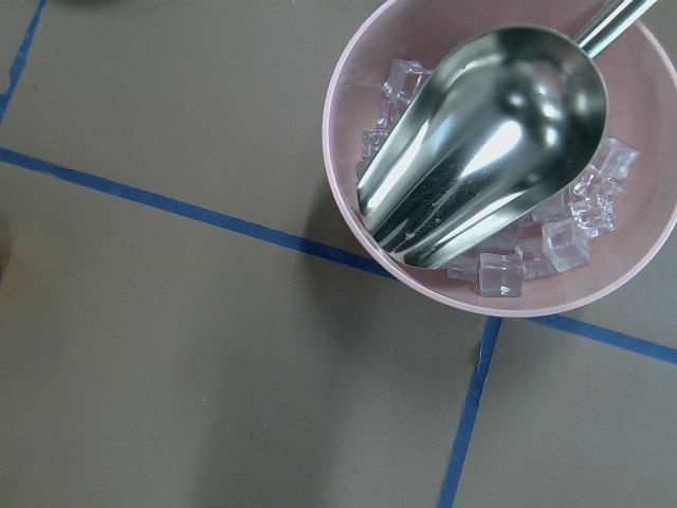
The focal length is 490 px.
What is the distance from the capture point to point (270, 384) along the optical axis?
345 millimetres

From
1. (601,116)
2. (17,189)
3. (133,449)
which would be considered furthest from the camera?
(17,189)

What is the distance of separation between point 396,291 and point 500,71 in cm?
15.9

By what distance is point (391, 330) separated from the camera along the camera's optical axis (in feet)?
1.143

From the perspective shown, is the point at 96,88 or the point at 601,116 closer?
the point at 601,116

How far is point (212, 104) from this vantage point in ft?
1.226

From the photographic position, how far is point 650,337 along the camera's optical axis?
34.4cm

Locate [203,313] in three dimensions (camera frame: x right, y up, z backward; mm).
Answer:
(-98, -44, -353)

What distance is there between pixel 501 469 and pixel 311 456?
13.1 cm

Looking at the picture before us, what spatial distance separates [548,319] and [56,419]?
0.355 meters

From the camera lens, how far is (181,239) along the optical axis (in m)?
0.360

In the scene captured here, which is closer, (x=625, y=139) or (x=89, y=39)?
(x=625, y=139)

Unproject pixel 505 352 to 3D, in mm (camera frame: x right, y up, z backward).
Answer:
(116, -71, -344)

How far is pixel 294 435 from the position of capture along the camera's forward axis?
340 mm

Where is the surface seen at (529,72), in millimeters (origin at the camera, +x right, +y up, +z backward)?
(106, 100, -272)

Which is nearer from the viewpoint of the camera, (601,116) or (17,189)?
(601,116)

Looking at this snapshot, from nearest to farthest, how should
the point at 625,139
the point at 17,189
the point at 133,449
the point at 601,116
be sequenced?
the point at 601,116 < the point at 625,139 < the point at 133,449 < the point at 17,189

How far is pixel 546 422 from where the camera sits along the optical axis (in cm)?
33.8

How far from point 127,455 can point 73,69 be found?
0.293 m

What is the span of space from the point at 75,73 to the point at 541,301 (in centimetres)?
37.4

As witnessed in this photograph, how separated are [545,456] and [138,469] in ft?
0.922

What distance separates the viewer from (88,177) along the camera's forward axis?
14.47 inches

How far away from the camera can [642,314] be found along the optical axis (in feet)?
1.137
